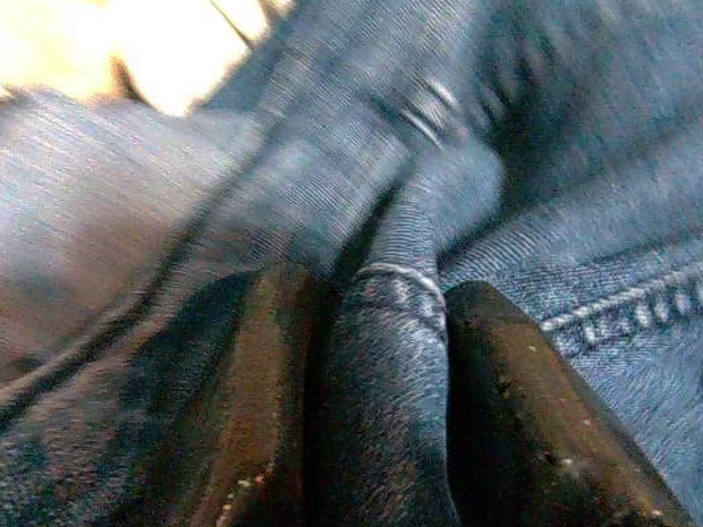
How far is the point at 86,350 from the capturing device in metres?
0.097

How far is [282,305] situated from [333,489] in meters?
0.026

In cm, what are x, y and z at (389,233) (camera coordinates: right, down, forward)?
(0.6, -0.5, 9.3)

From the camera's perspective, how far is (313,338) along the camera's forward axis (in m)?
0.074

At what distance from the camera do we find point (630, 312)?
100 mm

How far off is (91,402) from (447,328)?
0.059m

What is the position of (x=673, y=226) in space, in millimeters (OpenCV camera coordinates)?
(62, -7, 105)

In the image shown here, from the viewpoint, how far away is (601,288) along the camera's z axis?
0.100m

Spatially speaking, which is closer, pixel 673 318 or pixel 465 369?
pixel 465 369

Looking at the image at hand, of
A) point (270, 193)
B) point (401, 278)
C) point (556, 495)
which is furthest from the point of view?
point (270, 193)

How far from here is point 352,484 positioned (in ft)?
0.201

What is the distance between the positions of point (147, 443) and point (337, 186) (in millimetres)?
65

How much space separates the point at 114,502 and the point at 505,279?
0.245 feet

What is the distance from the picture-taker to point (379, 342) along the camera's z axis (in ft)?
0.234

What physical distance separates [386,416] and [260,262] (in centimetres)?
5.0

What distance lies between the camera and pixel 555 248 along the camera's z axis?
0.102m

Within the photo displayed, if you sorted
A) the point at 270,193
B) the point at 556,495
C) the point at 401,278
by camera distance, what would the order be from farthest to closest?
the point at 270,193 > the point at 401,278 > the point at 556,495

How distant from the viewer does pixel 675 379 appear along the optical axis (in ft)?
0.340

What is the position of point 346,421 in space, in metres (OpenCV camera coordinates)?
(-0.001, 0.019, 0.065)

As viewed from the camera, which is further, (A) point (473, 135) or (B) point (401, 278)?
(A) point (473, 135)

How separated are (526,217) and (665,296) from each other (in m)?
0.029

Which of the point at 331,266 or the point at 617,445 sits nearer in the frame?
the point at 617,445

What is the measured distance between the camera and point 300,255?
10.6 cm
